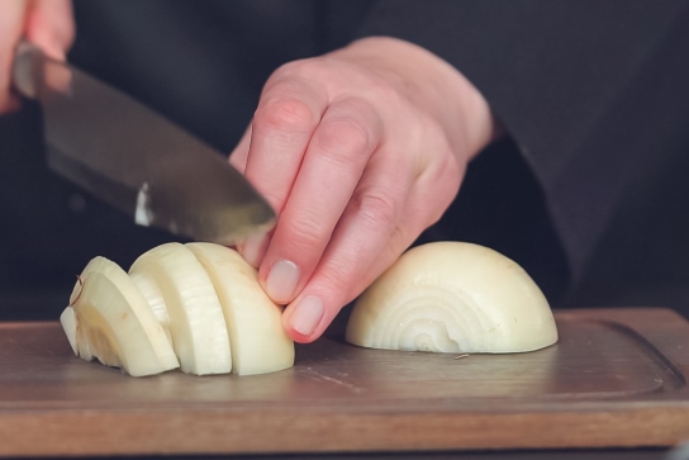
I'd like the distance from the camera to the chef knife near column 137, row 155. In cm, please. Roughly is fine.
approx. 69 centimetres
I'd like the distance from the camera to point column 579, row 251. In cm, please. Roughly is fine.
approx. 74 centimetres
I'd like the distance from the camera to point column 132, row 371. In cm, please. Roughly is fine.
approx. 60 centimetres
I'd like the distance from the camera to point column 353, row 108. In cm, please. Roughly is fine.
approx. 64 centimetres
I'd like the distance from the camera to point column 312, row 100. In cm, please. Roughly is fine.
approx. 64 centimetres
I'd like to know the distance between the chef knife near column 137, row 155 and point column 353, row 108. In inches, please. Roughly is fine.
approx. 4 inches
